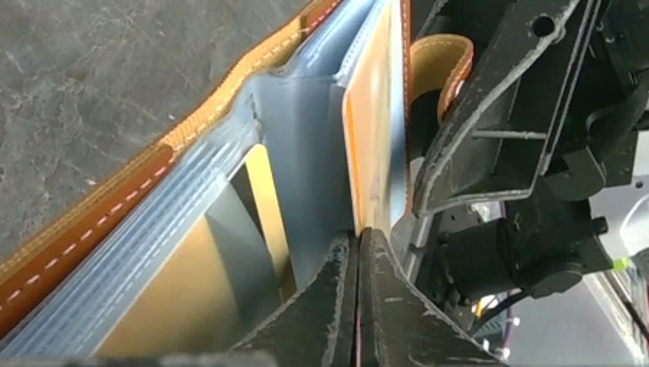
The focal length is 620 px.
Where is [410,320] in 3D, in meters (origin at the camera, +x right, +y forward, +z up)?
(0.012, 0.089, -0.020)

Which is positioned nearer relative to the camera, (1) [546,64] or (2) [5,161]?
(1) [546,64]

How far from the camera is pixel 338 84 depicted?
0.120 metres

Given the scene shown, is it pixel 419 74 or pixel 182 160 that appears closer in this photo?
pixel 182 160

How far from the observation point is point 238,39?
17.60 inches

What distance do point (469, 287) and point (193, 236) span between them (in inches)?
17.92

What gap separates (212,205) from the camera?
10.6cm

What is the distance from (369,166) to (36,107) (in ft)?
0.744

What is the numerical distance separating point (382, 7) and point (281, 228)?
5.6 centimetres

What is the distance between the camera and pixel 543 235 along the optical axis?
0.463 metres

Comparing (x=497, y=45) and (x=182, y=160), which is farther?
(x=497, y=45)

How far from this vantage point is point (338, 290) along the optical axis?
103mm

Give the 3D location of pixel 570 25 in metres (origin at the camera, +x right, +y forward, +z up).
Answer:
(0.090, 0.218, 0.058)

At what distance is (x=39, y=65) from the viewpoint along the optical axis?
0.318 meters

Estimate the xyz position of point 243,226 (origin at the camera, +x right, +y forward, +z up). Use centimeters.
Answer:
(-1.5, 11.6, -0.8)

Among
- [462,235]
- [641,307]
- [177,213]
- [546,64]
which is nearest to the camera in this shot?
[177,213]

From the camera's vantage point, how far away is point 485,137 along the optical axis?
0.696 feet

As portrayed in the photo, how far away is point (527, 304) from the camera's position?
2.197ft

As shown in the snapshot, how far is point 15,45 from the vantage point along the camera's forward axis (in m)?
0.312

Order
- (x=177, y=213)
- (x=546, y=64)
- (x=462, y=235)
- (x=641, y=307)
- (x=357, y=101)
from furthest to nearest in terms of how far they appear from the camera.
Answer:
(x=641, y=307), (x=462, y=235), (x=546, y=64), (x=357, y=101), (x=177, y=213)

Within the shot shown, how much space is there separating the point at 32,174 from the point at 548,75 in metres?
0.232

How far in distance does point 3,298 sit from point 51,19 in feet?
0.948
